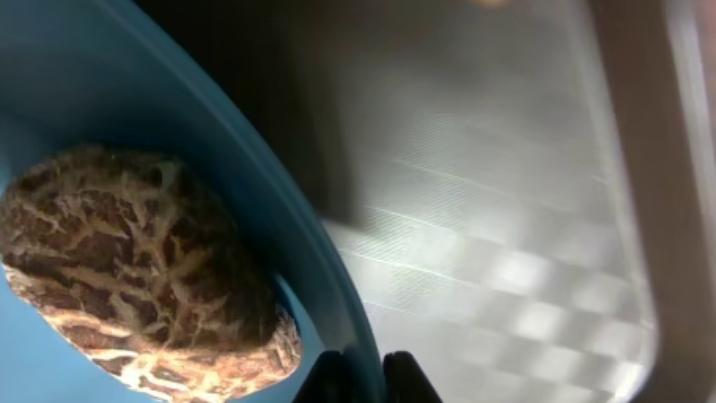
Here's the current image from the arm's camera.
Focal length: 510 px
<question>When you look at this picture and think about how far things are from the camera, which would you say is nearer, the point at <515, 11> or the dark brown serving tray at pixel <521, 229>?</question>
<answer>the point at <515, 11></answer>
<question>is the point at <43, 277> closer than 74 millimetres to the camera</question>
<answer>no</answer>
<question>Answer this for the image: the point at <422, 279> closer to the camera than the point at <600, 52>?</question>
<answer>no</answer>
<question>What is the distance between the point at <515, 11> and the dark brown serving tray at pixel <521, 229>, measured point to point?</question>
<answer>49 millimetres</answer>
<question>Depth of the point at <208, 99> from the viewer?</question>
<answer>95 millimetres</answer>
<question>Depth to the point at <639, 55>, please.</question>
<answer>100 millimetres</answer>
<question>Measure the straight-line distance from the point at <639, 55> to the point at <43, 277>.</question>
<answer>122 millimetres</answer>
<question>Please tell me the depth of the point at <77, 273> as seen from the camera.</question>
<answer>93 millimetres</answer>
